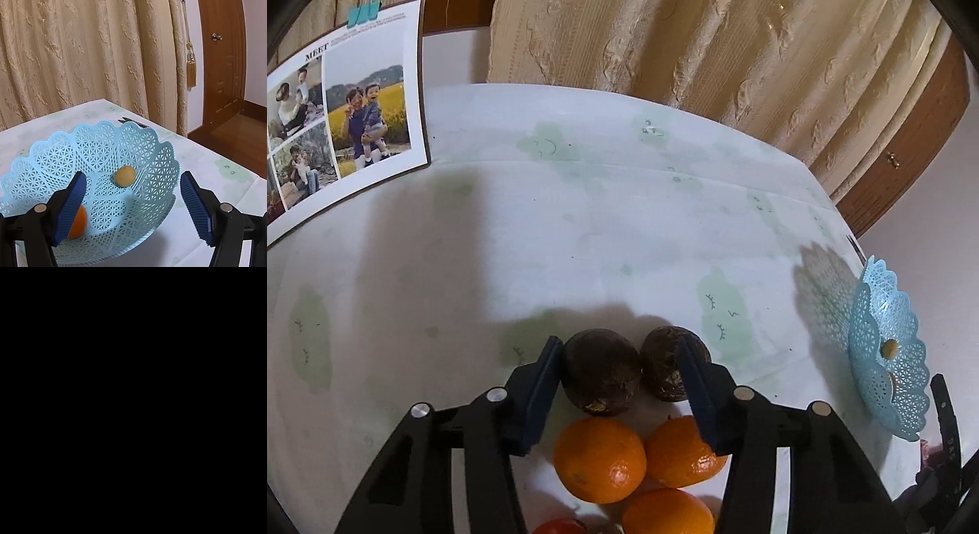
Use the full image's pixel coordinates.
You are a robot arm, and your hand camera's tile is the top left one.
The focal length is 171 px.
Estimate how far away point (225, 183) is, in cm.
19.1
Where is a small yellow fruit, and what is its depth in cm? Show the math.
Position in the image: (124, 176)
Edges: (113, 180), (136, 173)
Apparent span = sqrt((136 - 113)**2 + (180 - 173)**2) = 24 px
Actual span ~ 3.0 cm
Distance from the camera = focal length * actual span / apparent span = 171 * 3.0 / 24 = 21.4 cm
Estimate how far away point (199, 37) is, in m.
1.107
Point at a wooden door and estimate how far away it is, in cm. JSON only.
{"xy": [222, 41], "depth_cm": 129.0}
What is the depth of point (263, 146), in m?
1.341
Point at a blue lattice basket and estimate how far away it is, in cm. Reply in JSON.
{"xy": [45, 171], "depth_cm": 22.5}
